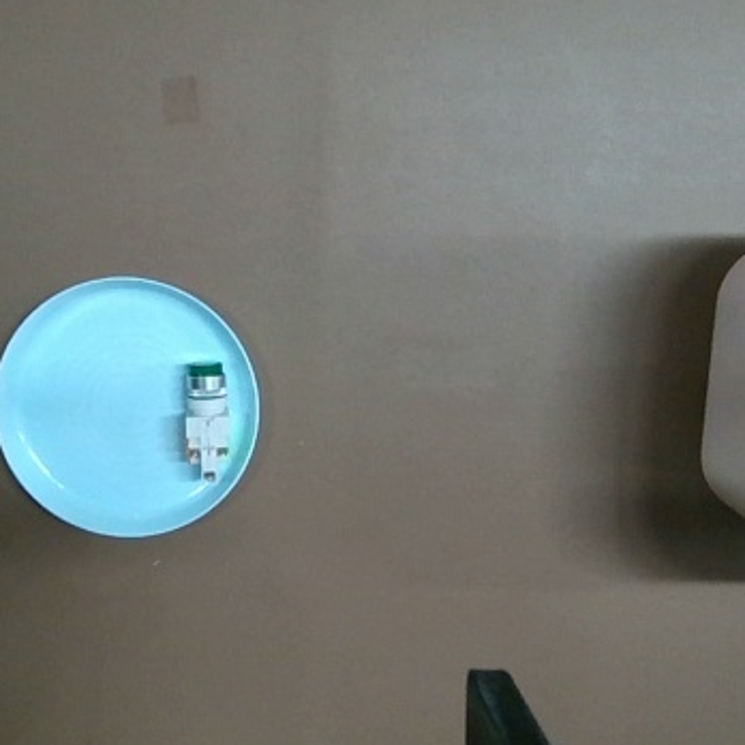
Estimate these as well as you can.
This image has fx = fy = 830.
<question>With the camera's rightward direction counted as positive, is the sideways correction the gripper needs to line up with the component positive or negative?</question>
<answer>Negative</answer>
<question>Measuring sideways from the component, which edge of the frame, left or right, could a ruler reach in the shortest distance?</question>
<answer>Left</answer>
<question>If this image were projected onto a see-through screen, is the plate at pixel column 90, row 416 on the right or left for viewers behind the screen?</question>
<answer>Right</answer>
